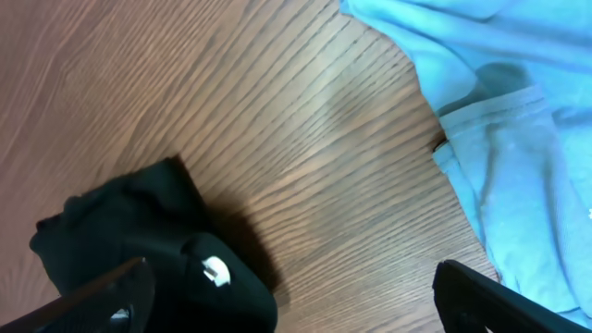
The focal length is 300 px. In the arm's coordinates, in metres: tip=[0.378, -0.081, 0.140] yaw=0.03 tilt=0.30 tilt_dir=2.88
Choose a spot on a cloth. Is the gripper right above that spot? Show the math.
Cloth: at (498, 52)
Going straight down, the gripper lands at: (350, 148)
Error right in the picture ≈ 0.082 m
Error up in the picture ≈ 0.070 m
Picture right, in the arm's axes = (cos(yaw), sin(yaw)) = (cos(0.03), sin(0.03)) = (1.000, 0.030)
Picture up, in the arm's axes = (-sin(yaw), cos(yaw)) = (-0.030, 1.000)
Move = error right · picture right + error up · picture up = 0.082 · (1.000, 0.030) + 0.070 · (-0.030, 1.000) = (0.080, 0.072) m
Target = tip + move = (0.378, -0.081) + (0.080, 0.072) = (0.458, -0.009) m
Distance to move = √(0.080² + 0.072²) = 0.108 m
Lined up (within 0.02 m)? 0.108 ≥ 0.02, so no
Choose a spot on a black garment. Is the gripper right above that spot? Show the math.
Black garment: at (139, 217)
Going straight down, the gripper lands at: (350, 148)
Error right in the picture ≈ -0.197 m
Error up in the picture ≈ -0.082 m
Picture right, in the arm's axes = (cos(yaw), sin(yaw)) = (cos(0.03), sin(0.03)) = (1.000, 0.030)
Picture up, in the arm's axes = (-sin(yaw), cos(yaw)) = (-0.030, 1.000)
Move = error right · picture right + error up · picture up = -0.197 · (1.000, 0.030) + (-0.082) · (-0.030, 1.000) = (-0.195, -0.088) m
Target = tip + move = (0.378, -0.081) + (-0.195, -0.088) = (0.183, -0.169) m
Distance to move = √((-0.195)² + (-0.088)²) = 0.214 m
Lined up (within 0.02 m)? 0.214 ≥ 0.02, so no
